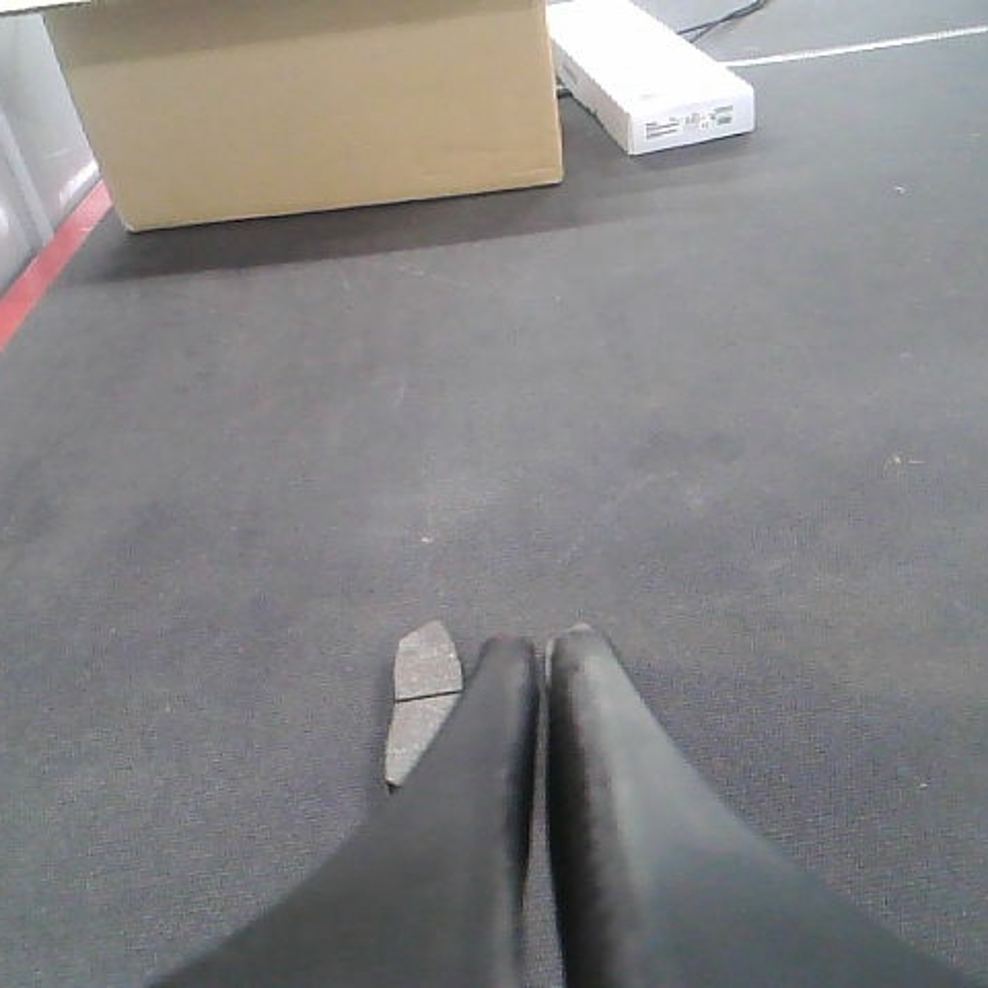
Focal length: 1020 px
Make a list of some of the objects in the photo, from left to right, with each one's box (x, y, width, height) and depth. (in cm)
- gray stone: [393, 622, 70, 80], 48.9 cm
- white power strip: [548, 0, 207, 154], 110.8 cm

